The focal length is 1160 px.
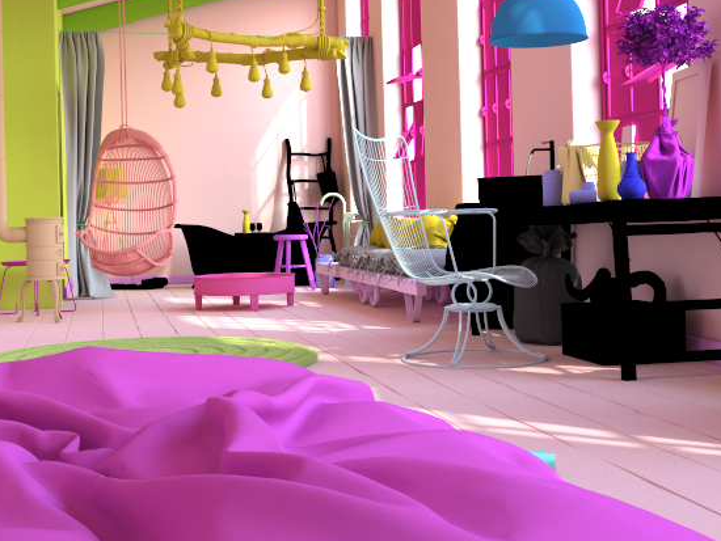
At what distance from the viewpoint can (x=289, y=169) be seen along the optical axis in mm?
14130

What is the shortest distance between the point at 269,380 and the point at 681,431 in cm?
196

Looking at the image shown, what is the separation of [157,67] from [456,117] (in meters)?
5.36

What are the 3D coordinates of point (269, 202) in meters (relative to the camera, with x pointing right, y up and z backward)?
(-1.12, 0.84, -14.24)

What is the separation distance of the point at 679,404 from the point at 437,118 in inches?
236

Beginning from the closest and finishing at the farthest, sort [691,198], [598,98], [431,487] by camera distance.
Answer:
[431,487] < [691,198] < [598,98]

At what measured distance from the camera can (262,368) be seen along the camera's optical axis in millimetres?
2708

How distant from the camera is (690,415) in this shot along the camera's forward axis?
4.41 m

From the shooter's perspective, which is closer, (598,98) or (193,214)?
(598,98)

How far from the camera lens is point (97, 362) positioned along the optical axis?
2.47 m

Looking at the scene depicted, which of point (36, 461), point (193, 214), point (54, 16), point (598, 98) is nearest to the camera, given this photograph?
point (36, 461)

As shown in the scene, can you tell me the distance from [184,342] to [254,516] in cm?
557

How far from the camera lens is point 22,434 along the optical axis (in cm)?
200

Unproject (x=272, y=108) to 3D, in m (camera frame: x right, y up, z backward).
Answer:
(-1.09, 2.00, -14.19)

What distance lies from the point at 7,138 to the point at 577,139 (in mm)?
5474

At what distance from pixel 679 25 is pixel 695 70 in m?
0.44

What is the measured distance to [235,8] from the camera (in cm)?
1404

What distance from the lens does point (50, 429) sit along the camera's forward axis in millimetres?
2084

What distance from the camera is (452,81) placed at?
32.3 feet

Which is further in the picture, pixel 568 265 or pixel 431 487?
pixel 568 265

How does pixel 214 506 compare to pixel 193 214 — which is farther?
pixel 193 214

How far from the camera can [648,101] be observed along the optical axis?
6893 mm

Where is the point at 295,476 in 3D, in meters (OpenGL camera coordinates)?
(-0.08, -0.26, -1.48)
